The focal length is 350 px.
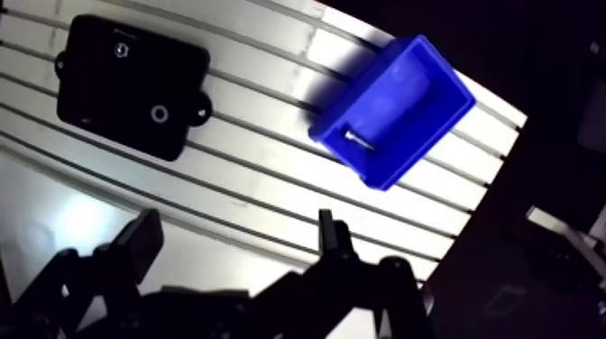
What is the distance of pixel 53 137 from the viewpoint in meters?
0.42

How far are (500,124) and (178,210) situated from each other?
1.579ft

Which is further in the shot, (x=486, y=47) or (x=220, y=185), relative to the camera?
(x=486, y=47)

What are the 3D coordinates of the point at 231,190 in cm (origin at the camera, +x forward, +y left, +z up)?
(47.3, 9.4, -1.6)

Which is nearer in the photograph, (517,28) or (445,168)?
(445,168)

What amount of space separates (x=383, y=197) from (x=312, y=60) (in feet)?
0.70

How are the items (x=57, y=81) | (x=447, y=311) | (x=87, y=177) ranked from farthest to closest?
1. (x=447, y=311)
2. (x=87, y=177)
3. (x=57, y=81)

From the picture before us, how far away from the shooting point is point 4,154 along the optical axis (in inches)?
16.58

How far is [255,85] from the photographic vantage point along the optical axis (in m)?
0.41

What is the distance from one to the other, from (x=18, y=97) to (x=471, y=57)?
57.92 inches

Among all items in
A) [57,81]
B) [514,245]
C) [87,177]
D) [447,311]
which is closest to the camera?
[57,81]

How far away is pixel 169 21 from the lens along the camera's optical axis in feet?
1.20

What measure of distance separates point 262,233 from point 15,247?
50.5cm

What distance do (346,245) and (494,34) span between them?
1465mm

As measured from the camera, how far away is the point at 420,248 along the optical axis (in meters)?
0.52

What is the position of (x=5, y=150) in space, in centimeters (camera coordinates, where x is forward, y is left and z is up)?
(42.6, 49.6, 4.9)

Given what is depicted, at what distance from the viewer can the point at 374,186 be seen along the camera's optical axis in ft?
1.32

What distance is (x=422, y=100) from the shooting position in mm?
414

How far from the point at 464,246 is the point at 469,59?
965 millimetres

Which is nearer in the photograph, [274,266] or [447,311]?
[274,266]

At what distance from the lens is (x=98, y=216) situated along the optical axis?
0.47 meters

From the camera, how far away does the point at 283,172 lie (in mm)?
456

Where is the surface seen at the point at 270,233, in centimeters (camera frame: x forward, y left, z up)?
(49.7, 4.3, -7.9)
